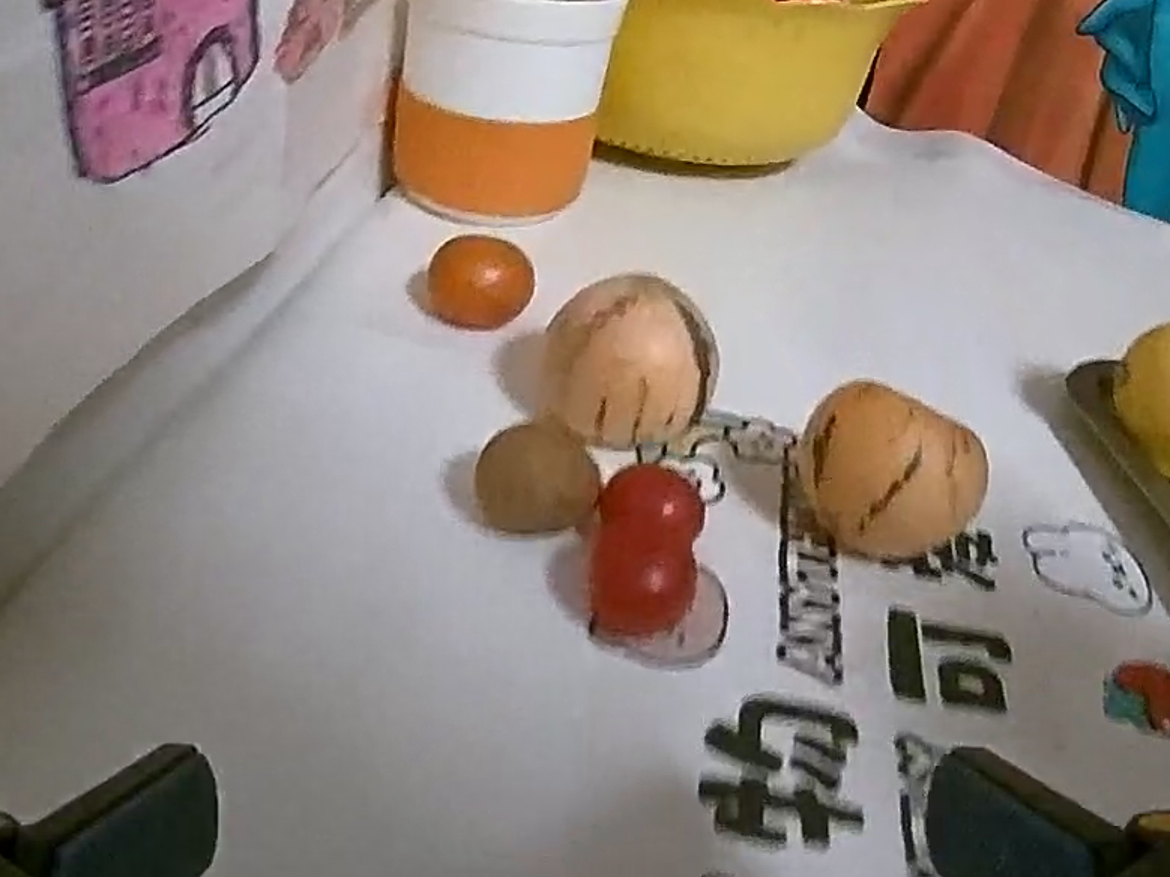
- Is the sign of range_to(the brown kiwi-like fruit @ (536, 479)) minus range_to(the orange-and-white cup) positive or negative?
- Negative.
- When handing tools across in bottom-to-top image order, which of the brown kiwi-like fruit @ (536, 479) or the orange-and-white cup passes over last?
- The orange-and-white cup.
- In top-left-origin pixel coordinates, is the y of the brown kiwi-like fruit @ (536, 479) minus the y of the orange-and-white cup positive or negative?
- Positive.
